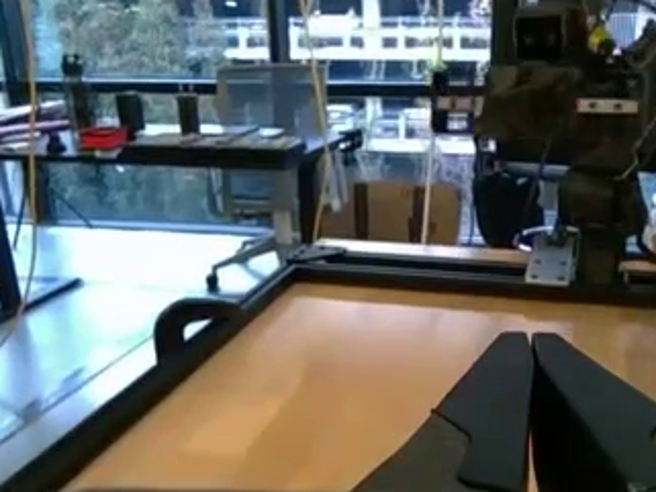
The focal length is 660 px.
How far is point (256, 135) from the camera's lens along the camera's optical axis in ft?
8.445

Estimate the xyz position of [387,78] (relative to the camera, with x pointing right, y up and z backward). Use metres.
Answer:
(0.334, 0.923, -3.652)

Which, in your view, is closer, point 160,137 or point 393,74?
point 160,137

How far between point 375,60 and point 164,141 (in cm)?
163.4

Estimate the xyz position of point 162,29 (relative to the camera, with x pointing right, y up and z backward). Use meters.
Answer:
(-0.905, 1.216, -3.931)

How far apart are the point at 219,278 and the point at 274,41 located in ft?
4.377

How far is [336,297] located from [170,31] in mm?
3479

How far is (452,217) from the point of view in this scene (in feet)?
11.793

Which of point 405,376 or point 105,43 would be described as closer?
point 405,376

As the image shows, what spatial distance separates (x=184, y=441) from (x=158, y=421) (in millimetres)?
43

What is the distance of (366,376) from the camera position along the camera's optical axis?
60.6 centimetres

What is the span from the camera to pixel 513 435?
0.067m

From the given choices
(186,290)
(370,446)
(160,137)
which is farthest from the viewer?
(186,290)

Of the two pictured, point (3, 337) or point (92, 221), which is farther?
point (92, 221)

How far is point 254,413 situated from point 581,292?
1.293 ft

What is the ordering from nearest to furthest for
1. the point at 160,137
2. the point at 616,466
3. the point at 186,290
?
the point at 616,466 → the point at 160,137 → the point at 186,290

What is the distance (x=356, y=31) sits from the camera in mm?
3620

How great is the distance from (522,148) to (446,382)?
21.9 cm

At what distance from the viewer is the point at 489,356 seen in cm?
8.9

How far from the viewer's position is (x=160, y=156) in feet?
7.667

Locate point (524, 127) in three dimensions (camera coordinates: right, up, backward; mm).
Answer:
(160, 97, -522)

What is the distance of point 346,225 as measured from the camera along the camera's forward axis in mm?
3744

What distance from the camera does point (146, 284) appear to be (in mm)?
3553
